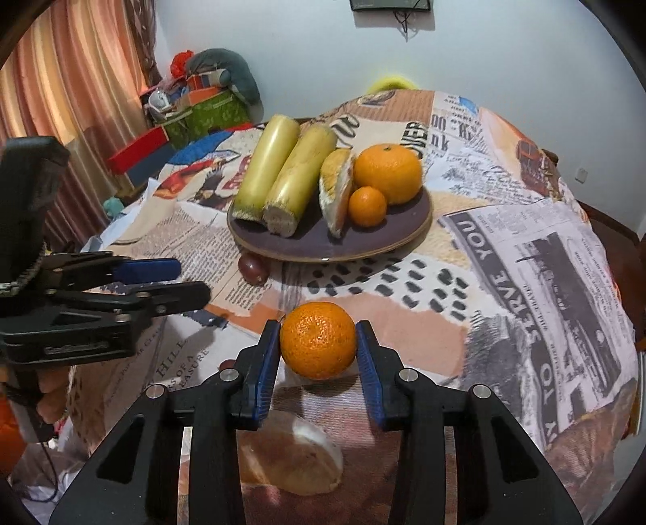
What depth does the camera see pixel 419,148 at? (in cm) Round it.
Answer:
33
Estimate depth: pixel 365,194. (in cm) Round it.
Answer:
19
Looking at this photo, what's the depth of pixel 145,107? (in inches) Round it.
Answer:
47
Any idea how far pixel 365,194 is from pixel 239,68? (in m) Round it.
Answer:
1.60
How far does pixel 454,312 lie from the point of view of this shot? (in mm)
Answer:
144
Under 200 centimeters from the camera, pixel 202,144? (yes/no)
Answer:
Yes
